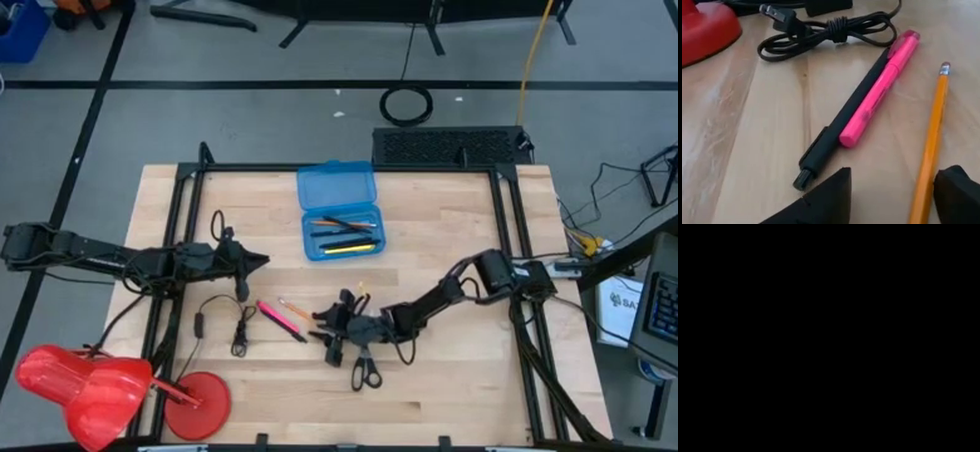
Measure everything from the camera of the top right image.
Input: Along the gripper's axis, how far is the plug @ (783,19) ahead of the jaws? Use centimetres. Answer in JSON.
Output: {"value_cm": 12}
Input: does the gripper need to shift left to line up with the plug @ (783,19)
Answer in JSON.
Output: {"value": true}
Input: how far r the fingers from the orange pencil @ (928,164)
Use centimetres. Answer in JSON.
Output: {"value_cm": 2}
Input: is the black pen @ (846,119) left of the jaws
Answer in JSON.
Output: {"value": true}
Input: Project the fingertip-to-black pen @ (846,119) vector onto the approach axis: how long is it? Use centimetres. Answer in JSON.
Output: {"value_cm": 4}
